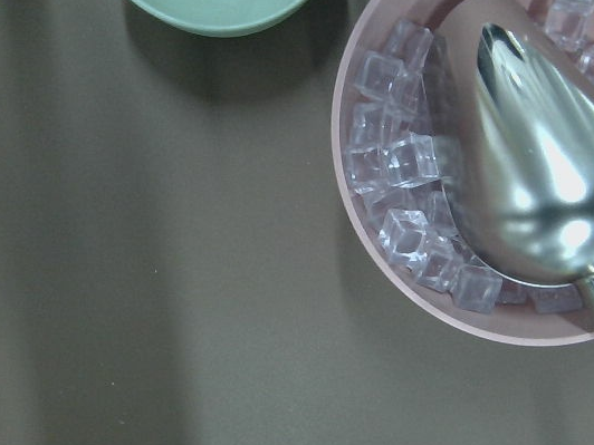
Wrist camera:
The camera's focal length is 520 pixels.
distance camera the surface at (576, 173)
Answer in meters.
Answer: 0.225 meters.
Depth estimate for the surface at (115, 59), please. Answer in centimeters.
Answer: Depth: 31.9 centimeters.
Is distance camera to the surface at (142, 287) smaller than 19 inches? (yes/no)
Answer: Yes.
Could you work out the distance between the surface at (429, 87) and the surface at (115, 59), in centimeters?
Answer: Estimated: 18.8 centimeters.
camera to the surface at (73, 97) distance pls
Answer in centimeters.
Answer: About 31.9 centimeters from the camera.
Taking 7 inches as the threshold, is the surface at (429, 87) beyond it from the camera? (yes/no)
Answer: Yes.
